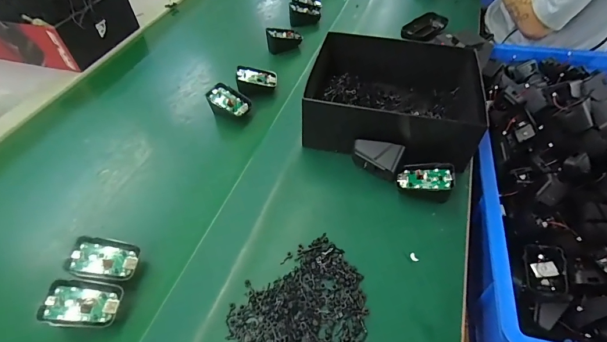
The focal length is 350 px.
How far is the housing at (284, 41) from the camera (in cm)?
69.5
